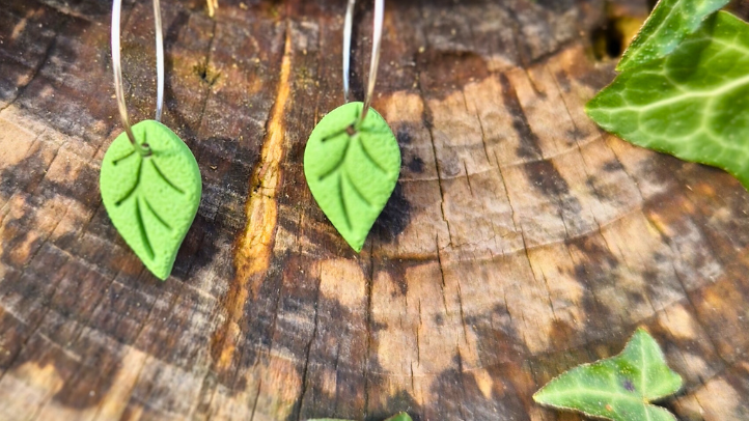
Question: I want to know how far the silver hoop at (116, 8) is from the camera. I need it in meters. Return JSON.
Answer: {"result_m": 0.130}

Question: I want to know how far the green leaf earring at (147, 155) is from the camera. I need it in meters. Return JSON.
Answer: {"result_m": 0.126}

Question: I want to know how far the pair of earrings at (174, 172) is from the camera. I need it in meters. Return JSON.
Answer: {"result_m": 0.126}

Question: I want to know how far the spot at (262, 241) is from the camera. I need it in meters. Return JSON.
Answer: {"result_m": 0.130}

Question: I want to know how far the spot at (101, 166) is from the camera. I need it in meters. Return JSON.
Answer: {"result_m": 0.128}

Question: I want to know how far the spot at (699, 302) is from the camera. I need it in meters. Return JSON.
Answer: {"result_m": 0.132}

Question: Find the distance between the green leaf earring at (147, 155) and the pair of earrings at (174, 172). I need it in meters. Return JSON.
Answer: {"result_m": 0.004}

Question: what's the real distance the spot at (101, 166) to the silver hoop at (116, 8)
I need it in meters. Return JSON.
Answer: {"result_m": 0.018}

